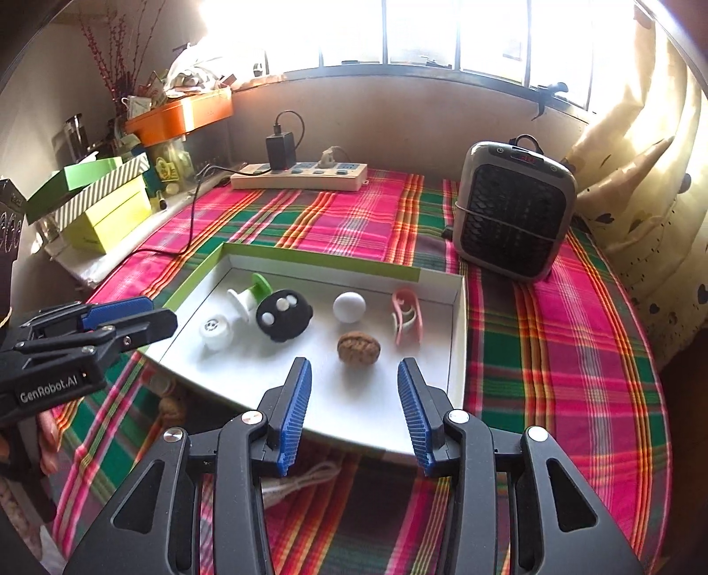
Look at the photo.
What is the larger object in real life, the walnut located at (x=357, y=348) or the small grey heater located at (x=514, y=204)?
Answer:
The small grey heater
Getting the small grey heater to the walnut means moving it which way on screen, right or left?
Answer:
Left
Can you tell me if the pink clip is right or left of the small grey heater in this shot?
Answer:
Left
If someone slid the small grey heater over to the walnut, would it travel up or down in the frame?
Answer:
Down
